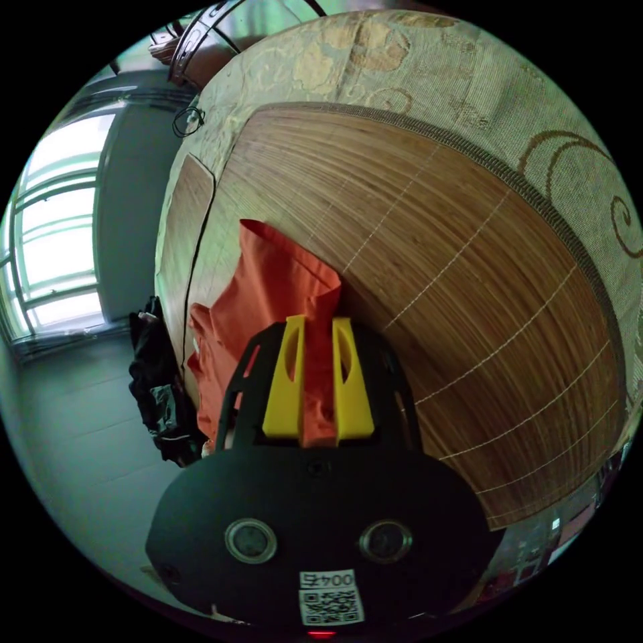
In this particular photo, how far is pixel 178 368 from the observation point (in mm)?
767

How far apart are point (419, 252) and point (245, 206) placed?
254mm

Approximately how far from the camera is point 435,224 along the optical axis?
0.342ft

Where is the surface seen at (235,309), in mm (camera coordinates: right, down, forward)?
(-128, -24, 256)

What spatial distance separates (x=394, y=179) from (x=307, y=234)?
0.318ft

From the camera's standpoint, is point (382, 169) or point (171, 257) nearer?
point (382, 169)

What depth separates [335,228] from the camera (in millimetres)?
155

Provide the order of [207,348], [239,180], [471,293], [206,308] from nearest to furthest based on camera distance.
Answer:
1. [471,293]
2. [239,180]
3. [206,308]
4. [207,348]

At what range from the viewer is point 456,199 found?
0.294 feet

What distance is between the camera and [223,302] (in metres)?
0.264

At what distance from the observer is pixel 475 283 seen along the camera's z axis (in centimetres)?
9.5

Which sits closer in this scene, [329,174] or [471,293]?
[471,293]

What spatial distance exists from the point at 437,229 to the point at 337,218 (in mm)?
86

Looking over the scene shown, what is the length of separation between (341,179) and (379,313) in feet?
0.417

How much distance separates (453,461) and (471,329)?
4.73 inches

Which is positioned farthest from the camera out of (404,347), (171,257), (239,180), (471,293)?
(171,257)

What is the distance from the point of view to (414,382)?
0.439ft

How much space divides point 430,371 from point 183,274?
2.084 feet

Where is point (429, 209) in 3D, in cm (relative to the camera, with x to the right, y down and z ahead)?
(7.5, -8.2, 10.4)

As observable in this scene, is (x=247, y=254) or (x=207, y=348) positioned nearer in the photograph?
(x=247, y=254)

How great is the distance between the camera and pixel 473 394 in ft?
0.343

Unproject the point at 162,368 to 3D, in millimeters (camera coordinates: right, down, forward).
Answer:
(-849, 223, 758)

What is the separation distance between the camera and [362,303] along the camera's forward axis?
0.502 feet
